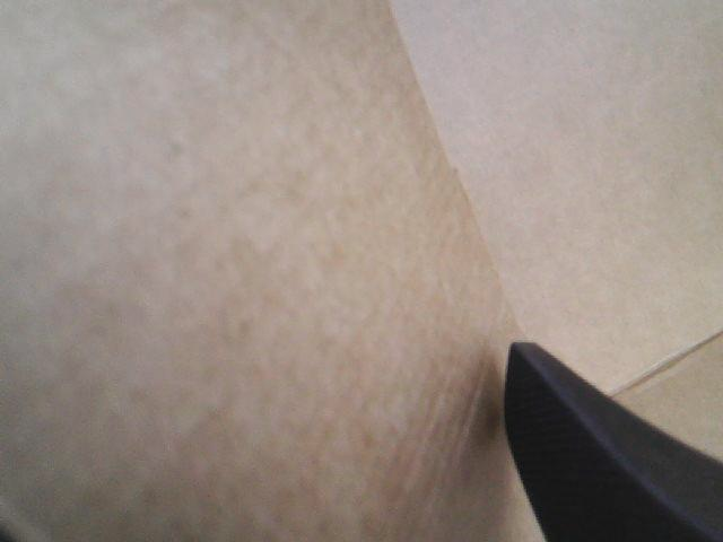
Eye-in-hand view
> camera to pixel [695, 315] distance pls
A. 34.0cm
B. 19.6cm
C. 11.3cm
B
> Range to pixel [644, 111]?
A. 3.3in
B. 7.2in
B
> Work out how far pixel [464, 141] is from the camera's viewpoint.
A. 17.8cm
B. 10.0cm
A
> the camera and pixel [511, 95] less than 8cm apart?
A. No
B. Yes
A
